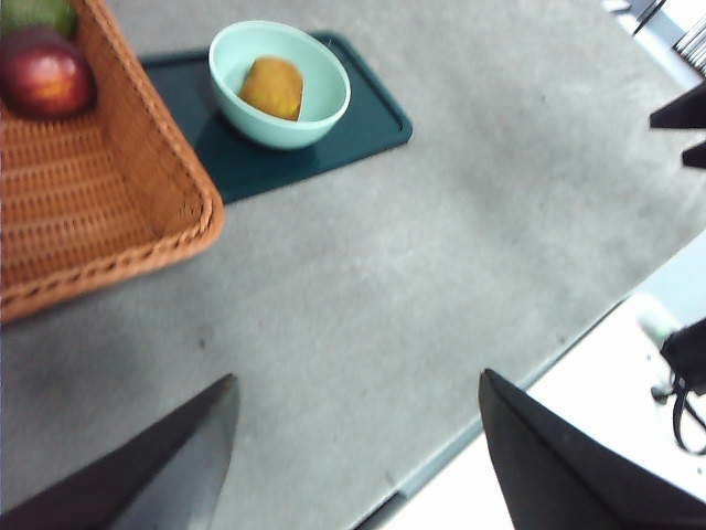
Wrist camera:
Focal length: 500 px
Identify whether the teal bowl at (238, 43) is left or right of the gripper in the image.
Left.
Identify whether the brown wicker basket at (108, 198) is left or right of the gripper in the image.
Left.
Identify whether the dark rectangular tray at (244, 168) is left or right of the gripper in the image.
Left.
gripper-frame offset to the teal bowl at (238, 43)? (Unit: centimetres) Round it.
11 centimetres left, 10 centimetres up, 39 centimetres forward.
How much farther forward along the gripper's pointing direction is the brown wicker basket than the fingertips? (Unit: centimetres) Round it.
25 centimetres.
